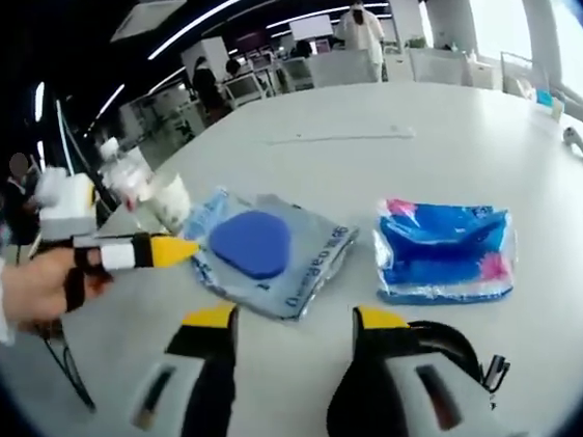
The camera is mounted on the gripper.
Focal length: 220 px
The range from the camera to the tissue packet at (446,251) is 14.8 centimeters.
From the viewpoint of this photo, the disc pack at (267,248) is 21.8 centimeters away.
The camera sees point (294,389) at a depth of 12.1 centimeters.
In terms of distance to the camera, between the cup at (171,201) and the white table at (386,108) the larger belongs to the white table.
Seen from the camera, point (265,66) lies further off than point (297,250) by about 262.3 centimeters.
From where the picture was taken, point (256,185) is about 34.0 centimeters away.
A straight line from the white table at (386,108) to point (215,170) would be 44.8 centimeters long.
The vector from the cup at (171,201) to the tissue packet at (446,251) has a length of 31.0 centimeters.
